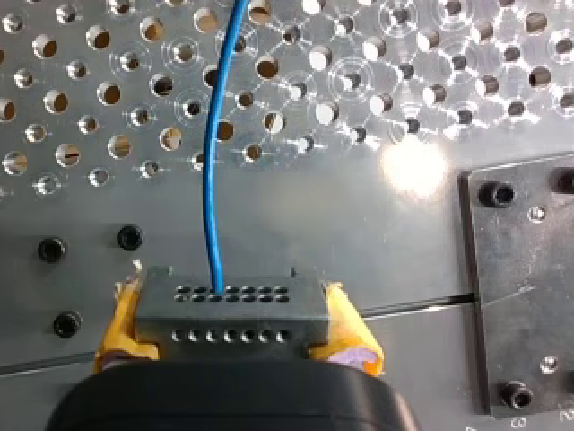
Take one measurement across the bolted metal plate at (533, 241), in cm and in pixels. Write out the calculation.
True size ≈ 9.9 cm
Opposite edges: (528, 162), (555, 409)
Size in pixels = √((555 - 528)² + (409 - 162)²) = 248 px
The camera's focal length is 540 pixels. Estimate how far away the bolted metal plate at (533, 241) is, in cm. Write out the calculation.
Depth = focal length · true size / size in pixels = 540 · 9.9 / 248 = 21.6 cm
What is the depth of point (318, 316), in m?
0.112
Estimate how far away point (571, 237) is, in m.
0.207
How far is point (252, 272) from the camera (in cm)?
21.3
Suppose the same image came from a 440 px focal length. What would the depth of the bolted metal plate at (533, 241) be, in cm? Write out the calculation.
Depth = focal length · true size / size in pixels = 440 · 9.9 / 248 = 17.6 cm
